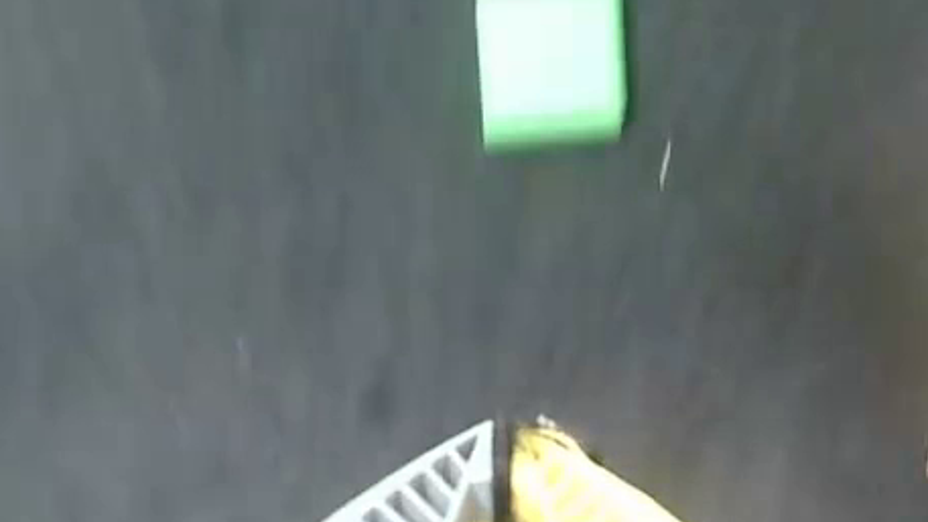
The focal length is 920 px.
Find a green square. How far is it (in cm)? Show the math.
Position in the image: (553, 61)
Edges: (480, 54), (622, 47)
Size in pixels = sqrt((622 - 480)**2 + (54 - 47)**2) = 142 px
Physical size ~ 3.5 cm
Distance from the camera = focal length * physical size / size in pixels = 920 * 3.5 / 142 = 22.7 cm
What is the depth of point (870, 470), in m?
0.236
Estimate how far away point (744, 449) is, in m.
0.237
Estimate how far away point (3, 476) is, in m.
0.257
